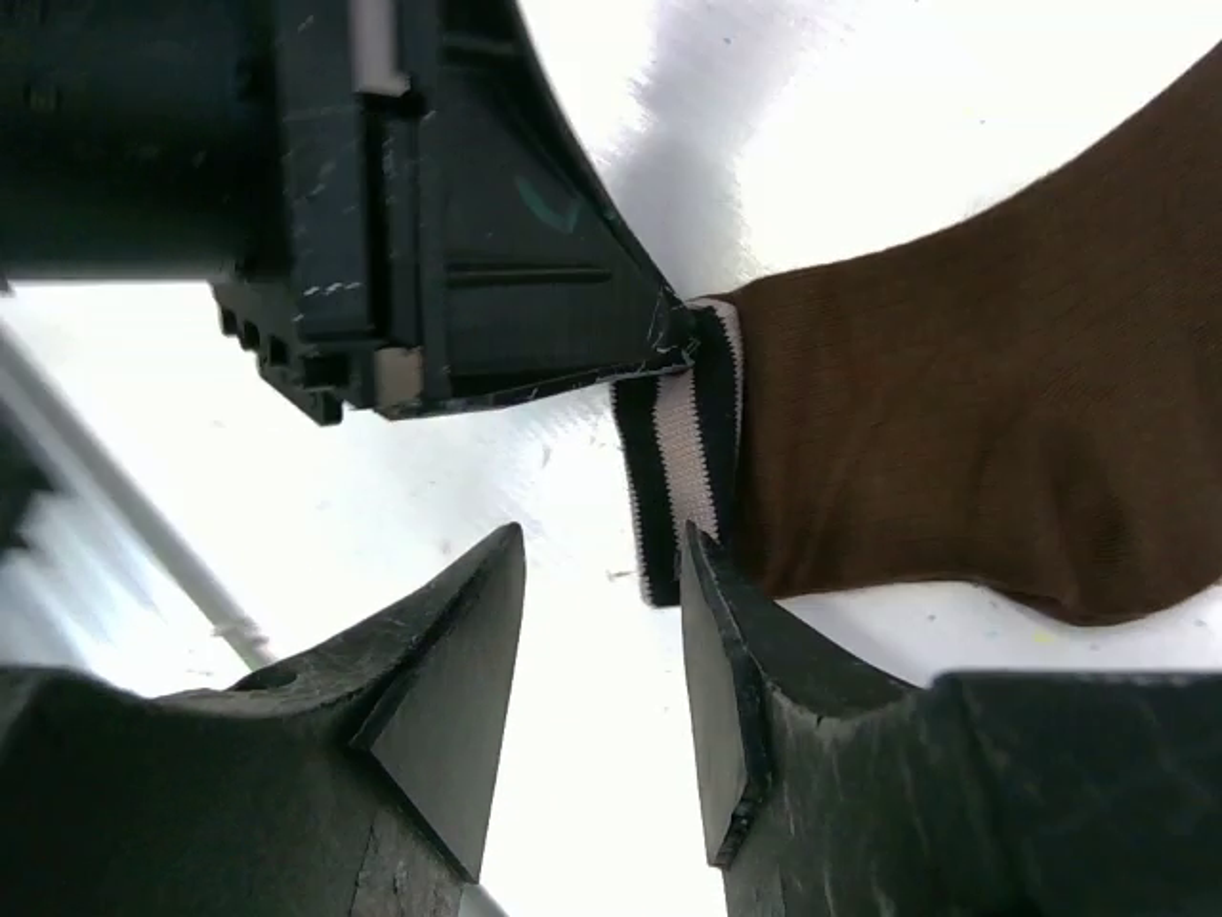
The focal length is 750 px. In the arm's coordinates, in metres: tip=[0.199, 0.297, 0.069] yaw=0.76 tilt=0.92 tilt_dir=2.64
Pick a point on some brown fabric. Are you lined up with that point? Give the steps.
Brown fabric: pixel (986, 400)
Going straight down, the gripper lands at: (684, 520)
Gap right in the image ≈ 0.073 m
Gap up in the image ≈ 0.032 m
Image right, in the arm's axes = (cos(yaw), sin(yaw)) = (cos(0.76), sin(0.76)) = (0.725, 0.689)
Image up, in the arm's axes = (-sin(yaw), cos(yaw)) = (-0.689, 0.725)
Move = gap right · image right + gap up · image up = 0.073 · (0.725, 0.689) + 0.032 · (-0.689, 0.725) = (0.031, 0.073) m
Goal = tip + move = (0.199, 0.297) + (0.031, 0.073) = (0.230, 0.370) m
Distance to move = √(0.031² + 0.073²) = 0.079 m
Lined up (within 0.02 m)? 0.079 ≥ 0.02, so no
